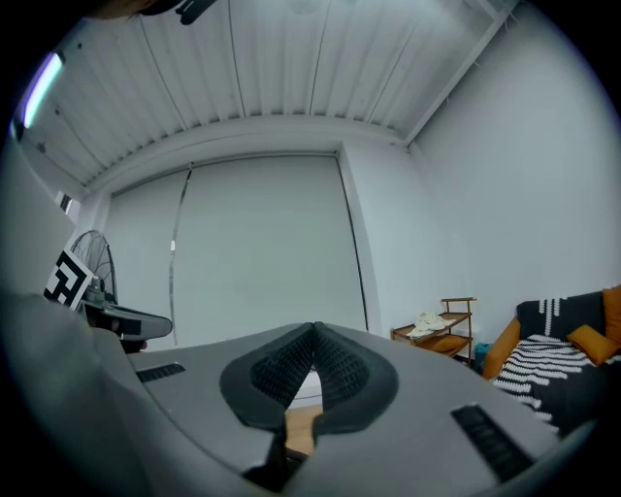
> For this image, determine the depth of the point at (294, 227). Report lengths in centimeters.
148.6cm
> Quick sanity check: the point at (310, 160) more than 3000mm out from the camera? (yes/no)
no
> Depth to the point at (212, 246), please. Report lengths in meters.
1.335m
